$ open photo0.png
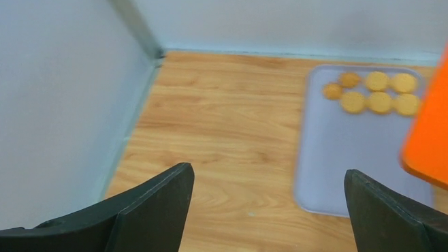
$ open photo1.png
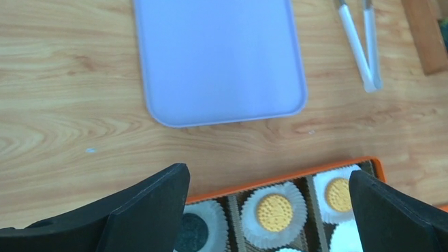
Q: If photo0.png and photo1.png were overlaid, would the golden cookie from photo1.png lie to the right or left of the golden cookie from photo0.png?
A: Left
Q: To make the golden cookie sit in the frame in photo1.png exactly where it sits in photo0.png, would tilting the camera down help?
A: Yes
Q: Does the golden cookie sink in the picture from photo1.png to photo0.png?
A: No
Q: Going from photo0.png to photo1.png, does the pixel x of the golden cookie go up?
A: No
